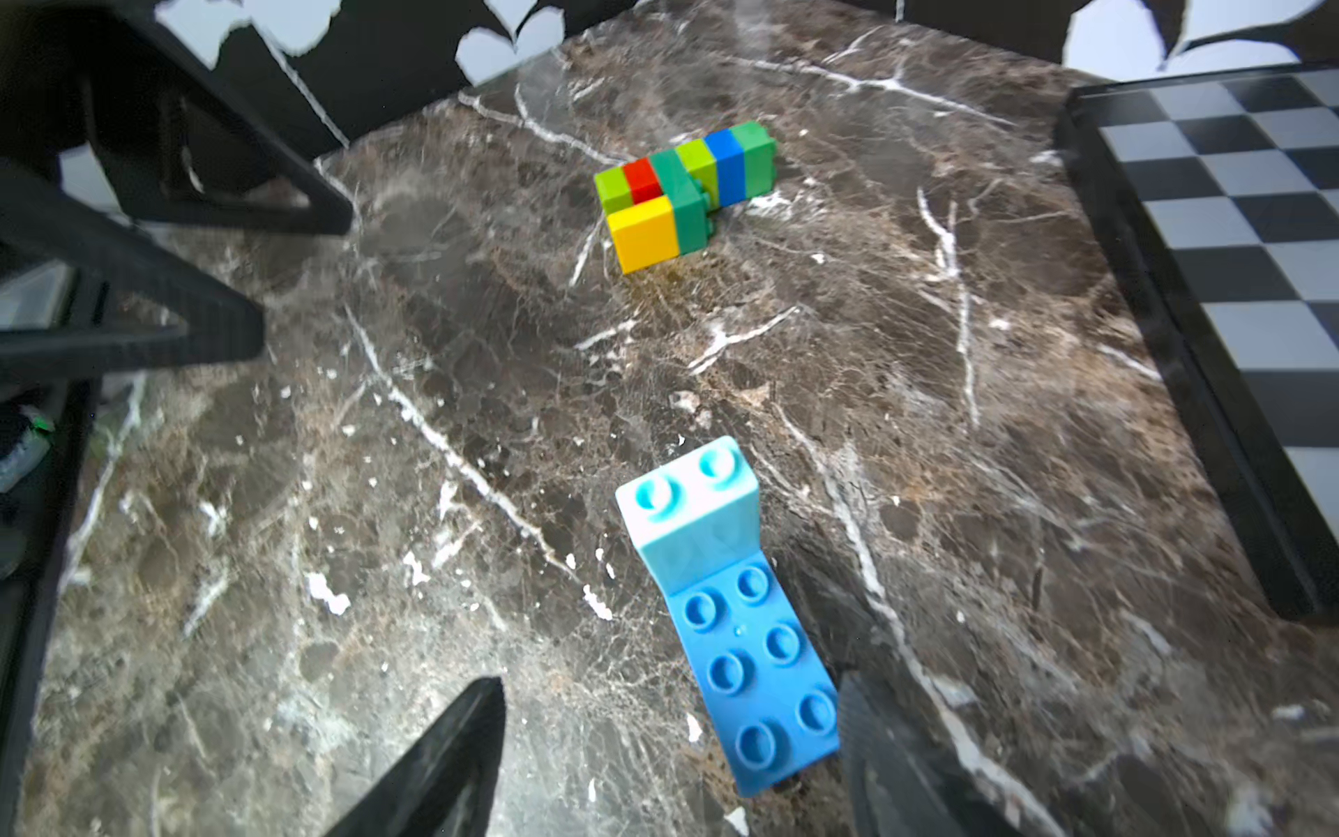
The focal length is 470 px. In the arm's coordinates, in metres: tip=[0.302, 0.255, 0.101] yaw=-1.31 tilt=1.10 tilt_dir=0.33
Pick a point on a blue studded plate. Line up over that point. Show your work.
Blue studded plate: pixel (753, 667)
Where the gripper would land: (698, 743)
Gap right in the picture ≈ 0.019 m
Gap up in the picture ≈ 0.010 m
Picture right, in the arm's axes = (cos(yaw), sin(yaw)) = (cos(-1.31), sin(-1.31)) = (0.258, -0.966)
Picture up, in the arm's axes = (-sin(yaw), cos(yaw)) = (0.966, 0.258)
Move = gap right × picture right + gap up × picture up = 0.019 × (0.258, -0.966) + 0.010 × (0.966, 0.258) = (0.015, -0.016) m
Target = tip + move = (0.302, 0.255) + (0.015, -0.016) = (0.317, 0.239) m
Length of the move = √(0.015² + (-0.016)²) = 0.022 m
Lined up before the move (within 0.02 m)? 0.022 ≥ 0.02, so no
